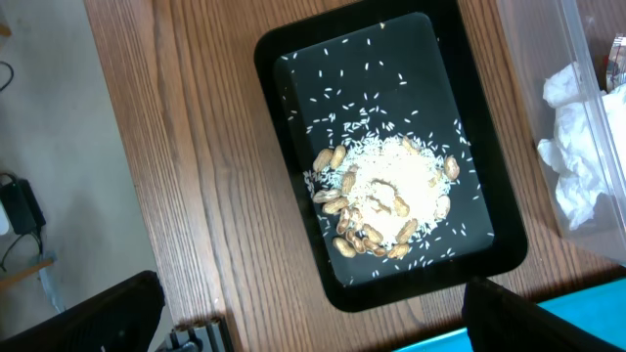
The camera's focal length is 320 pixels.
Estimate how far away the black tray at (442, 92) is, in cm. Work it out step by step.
Physical size: about 19.4 cm
Edges: (291, 179), (490, 119)
Size in pixels = sqrt((490 - 291)^2 + (179 - 119)^2) = 208 px
Depth = focal length * physical size / size in pixels = 320 * 19.4 / 208 = 29.8 cm
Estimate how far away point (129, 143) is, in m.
0.343
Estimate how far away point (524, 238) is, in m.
0.288
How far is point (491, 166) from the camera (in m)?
0.299
